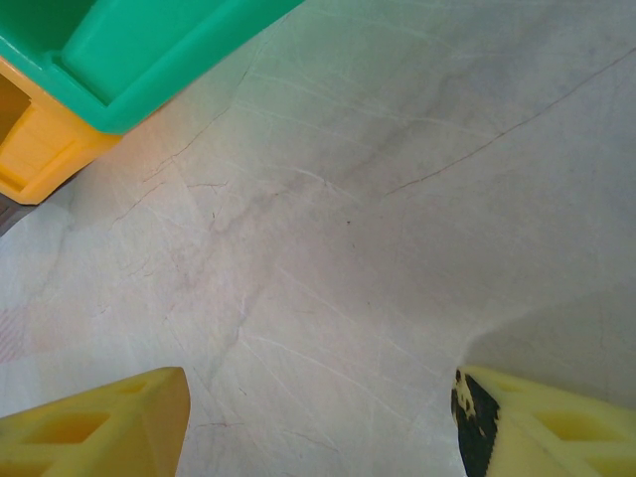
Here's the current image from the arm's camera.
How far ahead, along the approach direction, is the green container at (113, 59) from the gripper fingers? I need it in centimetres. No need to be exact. The green container at (113, 59): 5 cm.
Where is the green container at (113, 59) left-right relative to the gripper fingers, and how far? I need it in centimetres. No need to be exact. Probably 6 cm to the left.
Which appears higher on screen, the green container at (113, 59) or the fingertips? The green container at (113, 59) is higher in the shot.
